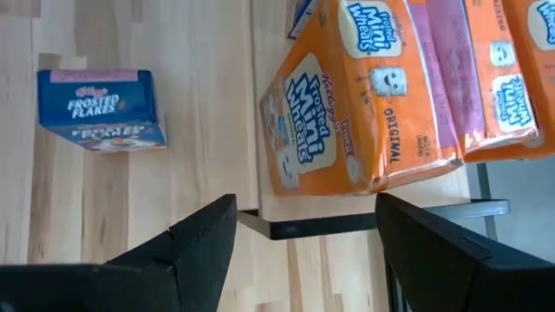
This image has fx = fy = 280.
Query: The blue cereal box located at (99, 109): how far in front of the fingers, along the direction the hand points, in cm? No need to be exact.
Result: 10 centimetres
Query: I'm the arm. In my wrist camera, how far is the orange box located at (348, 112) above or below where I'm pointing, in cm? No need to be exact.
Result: up by 4 centimetres
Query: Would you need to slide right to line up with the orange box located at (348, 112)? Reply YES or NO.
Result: YES
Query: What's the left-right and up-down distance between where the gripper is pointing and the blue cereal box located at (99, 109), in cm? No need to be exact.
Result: left by 14 centimetres and up by 2 centimetres
